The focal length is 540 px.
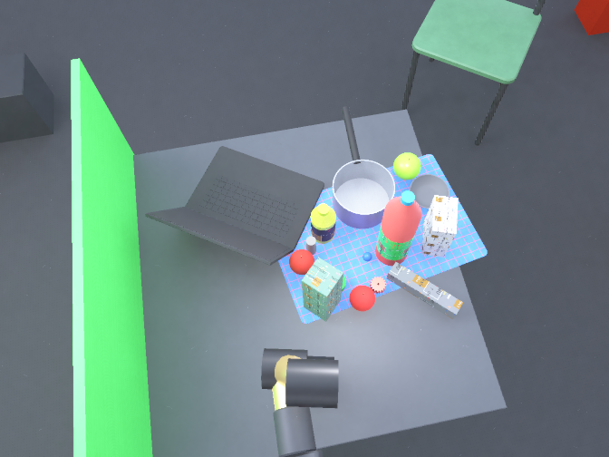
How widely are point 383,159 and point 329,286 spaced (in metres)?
0.544

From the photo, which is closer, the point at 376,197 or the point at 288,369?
the point at 288,369

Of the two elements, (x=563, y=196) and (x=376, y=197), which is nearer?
(x=376, y=197)

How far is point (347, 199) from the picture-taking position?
153.5cm

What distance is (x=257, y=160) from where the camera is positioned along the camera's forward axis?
1.590m

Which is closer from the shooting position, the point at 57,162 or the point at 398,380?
the point at 398,380

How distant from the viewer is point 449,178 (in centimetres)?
243.8

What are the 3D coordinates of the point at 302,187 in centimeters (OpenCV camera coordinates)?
(-0.6, -11.9, 154.7)

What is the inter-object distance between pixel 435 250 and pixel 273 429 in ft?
2.011

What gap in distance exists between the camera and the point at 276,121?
2594 mm

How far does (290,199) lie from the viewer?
153.1 cm

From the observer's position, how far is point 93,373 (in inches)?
39.42

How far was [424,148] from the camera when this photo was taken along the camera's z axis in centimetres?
251.0

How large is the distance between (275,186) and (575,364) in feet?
4.624

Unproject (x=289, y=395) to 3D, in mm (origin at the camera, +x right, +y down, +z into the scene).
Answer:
(-22, 250, 805)

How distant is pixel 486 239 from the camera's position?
2304 mm

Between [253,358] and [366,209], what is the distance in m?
0.514
